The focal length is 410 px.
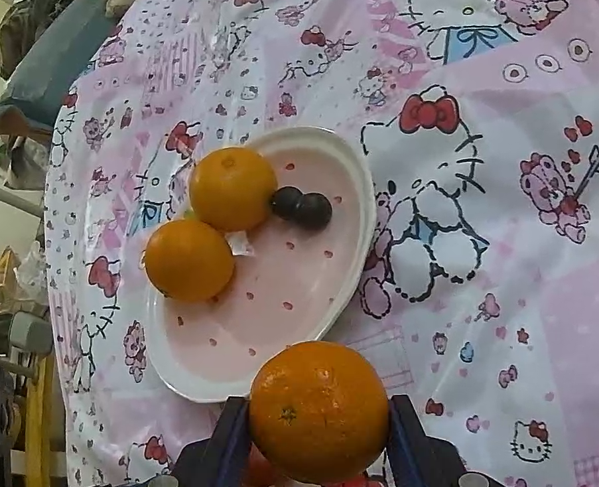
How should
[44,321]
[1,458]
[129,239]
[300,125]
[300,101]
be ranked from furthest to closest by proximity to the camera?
[44,321]
[129,239]
[300,101]
[300,125]
[1,458]

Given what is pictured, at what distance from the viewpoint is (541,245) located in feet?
0.568

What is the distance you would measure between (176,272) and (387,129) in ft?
0.538

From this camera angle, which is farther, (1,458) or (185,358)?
(185,358)

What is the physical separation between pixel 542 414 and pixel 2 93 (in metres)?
0.708

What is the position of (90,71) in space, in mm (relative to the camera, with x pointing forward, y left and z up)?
(527, 315, 271)

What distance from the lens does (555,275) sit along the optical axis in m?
0.161

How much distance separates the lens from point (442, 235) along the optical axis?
20.0cm

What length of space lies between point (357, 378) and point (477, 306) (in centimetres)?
8.9

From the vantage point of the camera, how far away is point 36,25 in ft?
2.331

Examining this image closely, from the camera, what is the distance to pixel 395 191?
234 mm

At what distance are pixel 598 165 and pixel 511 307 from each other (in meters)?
0.089

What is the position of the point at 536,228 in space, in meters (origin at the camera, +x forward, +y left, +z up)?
(0.179, -0.116, 0.011)

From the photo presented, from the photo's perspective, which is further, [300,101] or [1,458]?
[300,101]

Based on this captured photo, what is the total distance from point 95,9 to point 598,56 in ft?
2.881

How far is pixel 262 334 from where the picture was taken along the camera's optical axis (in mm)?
251

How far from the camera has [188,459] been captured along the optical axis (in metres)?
0.083

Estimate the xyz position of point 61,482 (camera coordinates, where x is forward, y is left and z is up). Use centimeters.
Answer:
(115.9, 92.6, -85.8)

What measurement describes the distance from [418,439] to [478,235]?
13.1 centimetres

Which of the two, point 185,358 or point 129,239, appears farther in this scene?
point 129,239

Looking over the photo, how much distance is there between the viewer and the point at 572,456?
0.379 feet

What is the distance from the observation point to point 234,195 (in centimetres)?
27.0

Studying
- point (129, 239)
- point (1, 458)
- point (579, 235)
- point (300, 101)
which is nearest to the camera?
point (1, 458)
